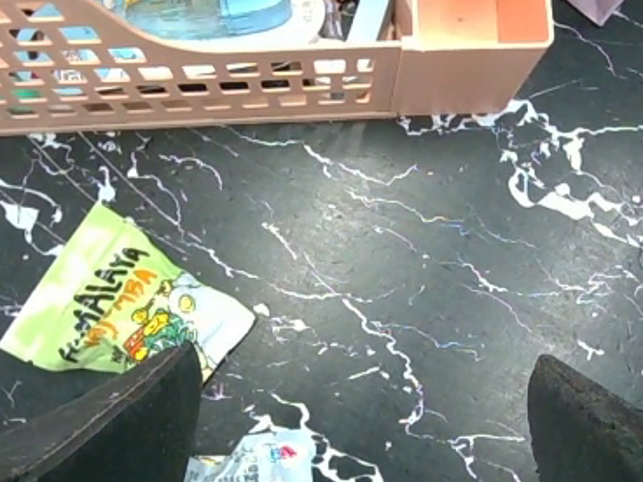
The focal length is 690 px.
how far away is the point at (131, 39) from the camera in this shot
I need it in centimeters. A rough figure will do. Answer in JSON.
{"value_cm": 29}
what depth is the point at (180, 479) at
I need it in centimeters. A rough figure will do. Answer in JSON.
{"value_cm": 14}
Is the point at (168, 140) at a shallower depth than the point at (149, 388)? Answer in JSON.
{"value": false}
